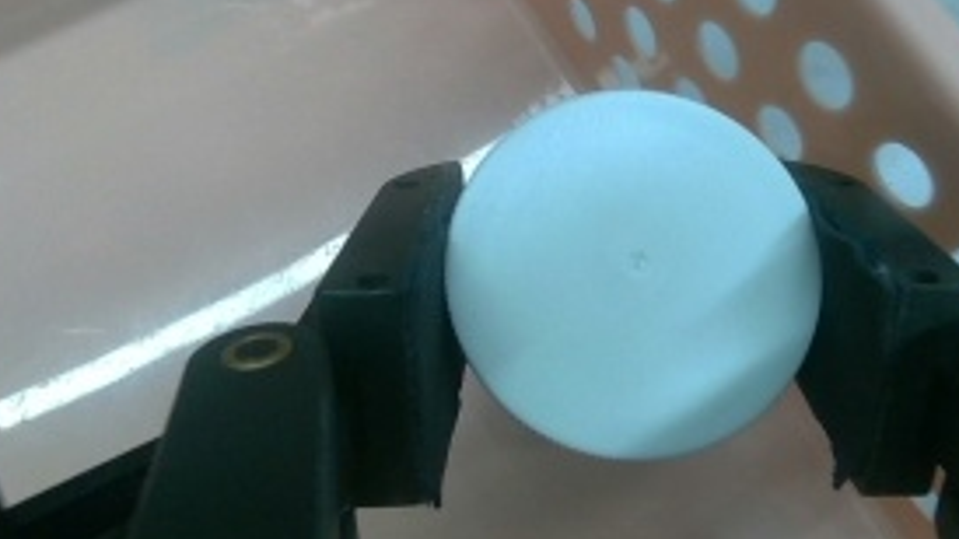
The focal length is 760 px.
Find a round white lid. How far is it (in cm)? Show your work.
Pixel: (631, 274)
Edges: (446, 274), (820, 274)
Apparent span = 820 - 446 = 374 px
Real span ≈ 4.4 cm
Depth = focal length × real span / apparent span = 760 × 4.4 / 374 = 8.9 cm
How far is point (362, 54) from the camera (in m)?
0.161
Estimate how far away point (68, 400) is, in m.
0.142
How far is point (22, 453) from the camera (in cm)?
13.9
